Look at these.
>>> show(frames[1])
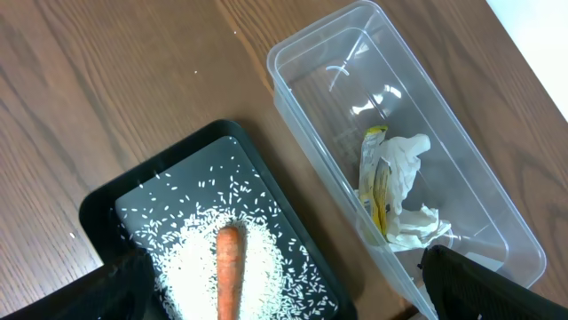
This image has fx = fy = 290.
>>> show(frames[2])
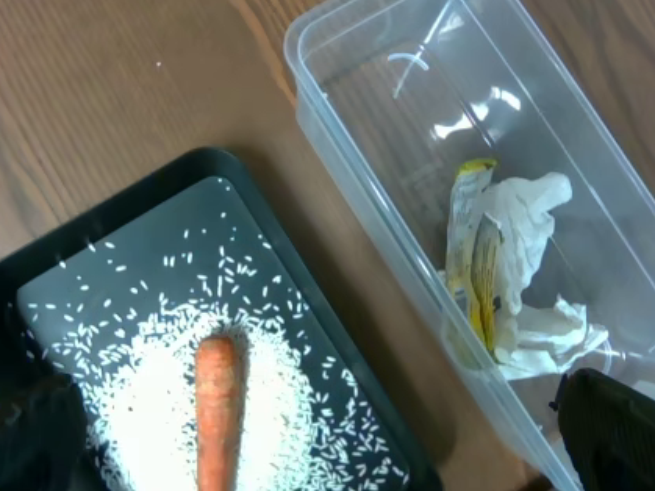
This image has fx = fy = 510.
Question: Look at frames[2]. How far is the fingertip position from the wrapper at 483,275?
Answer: It's 0.22 meters.

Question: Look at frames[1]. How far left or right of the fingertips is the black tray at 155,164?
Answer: 0.14 meters left or so.

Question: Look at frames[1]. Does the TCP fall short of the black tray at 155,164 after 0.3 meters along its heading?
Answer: No.

